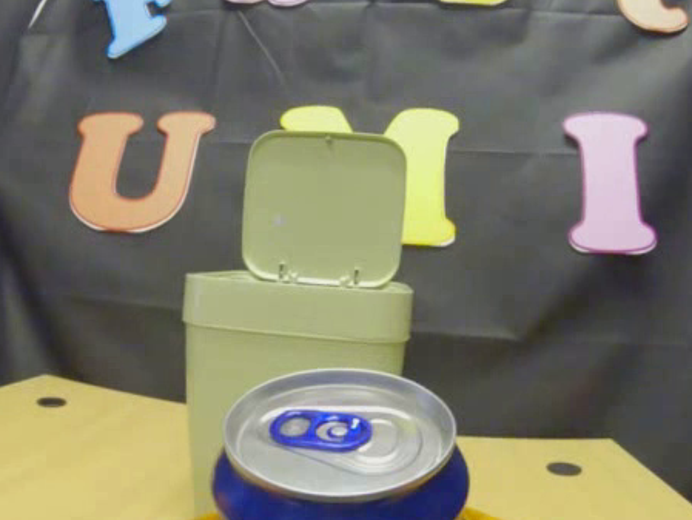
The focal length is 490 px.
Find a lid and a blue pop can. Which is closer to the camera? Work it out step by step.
Lid: at (324, 176), depth ≈ 56.3 cm
Blue pop can: at (338, 477), depth ≈ 10.0 cm
Depths: 10.0 < 56.3
Closer to the camera: blue pop can
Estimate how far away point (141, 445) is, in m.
0.66
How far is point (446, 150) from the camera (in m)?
0.87
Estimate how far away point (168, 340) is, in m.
0.91
